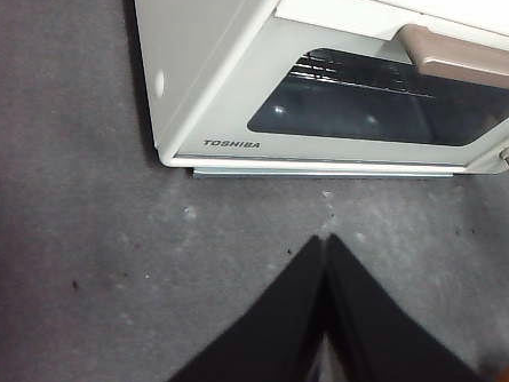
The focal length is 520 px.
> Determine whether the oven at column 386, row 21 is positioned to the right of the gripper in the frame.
Yes.
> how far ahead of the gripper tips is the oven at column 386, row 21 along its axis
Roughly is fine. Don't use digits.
Seventeen centimetres.
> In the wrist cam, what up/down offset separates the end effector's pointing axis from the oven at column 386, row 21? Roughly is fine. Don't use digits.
Up three centimetres.
